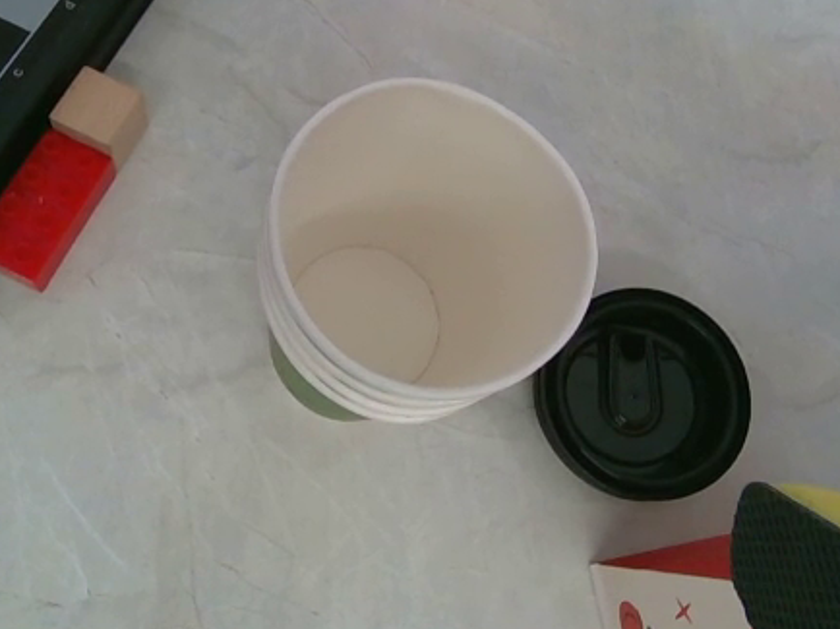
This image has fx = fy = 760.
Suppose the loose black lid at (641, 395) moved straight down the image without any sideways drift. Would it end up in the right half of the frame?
yes
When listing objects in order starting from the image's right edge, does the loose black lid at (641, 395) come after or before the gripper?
before
